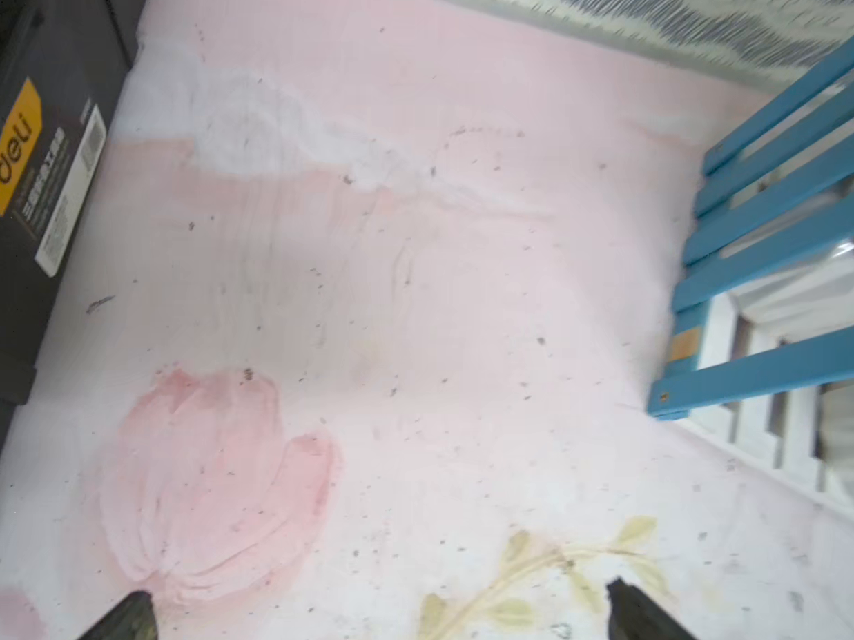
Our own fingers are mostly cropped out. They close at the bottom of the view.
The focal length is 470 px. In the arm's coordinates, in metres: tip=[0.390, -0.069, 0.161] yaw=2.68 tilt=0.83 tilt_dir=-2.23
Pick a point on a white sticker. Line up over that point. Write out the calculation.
White sticker: at (59, 230)
Going straight down, the gripper lands at: (325, 565)
Error right in the image ≈ -0.131 m
Error up in the image ≈ 0.140 m
Image right, in the arm's axes = (cos(yaw), sin(yaw)) = (cos(2.68), sin(2.68)) = (-0.895, 0.445)
Image up, in the arm's axes = (-sin(yaw), cos(yaw)) = (-0.445, -0.895)
Move = error right × image right + error up × image up = -0.131 × (-0.895, 0.445) + 0.140 × (-0.445, -0.895) = (0.055, -0.184) m
New position = tip + move = (0.390, -0.069) + (0.055, -0.184) = (0.445, -0.253) m
Distance to move = √(0.055² + (-0.184)²) = 0.192 m
Lined up before the move (within 0.02 m)? 0.192 ≥ 0.02, so no
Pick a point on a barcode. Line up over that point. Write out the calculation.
Barcode: at (91, 147)
Going straight down, the gripper lands at: (325, 565)
Error right in the image ≈ -0.127 m
Error up in the image ≈ 0.187 m
Image right, in the arm's axes = (cos(yaw), sin(yaw)) = (cos(2.68), sin(2.68)) = (-0.895, 0.445)
Image up, in the arm's axes = (-sin(yaw), cos(yaw)) = (-0.445, -0.895)
Move = error right × image right + error up × image up = -0.127 × (-0.895, 0.445) + 0.187 × (-0.445, -0.895) = (0.030, -0.224) m
New position = tip + move = (0.390, -0.069) + (0.030, -0.224) = (0.420, -0.293) m
Distance to move = √(0.030² + (-0.224)²) = 0.226 m
Lined up before the move (within 0.02 m)? 0.226 ≥ 0.02, so no
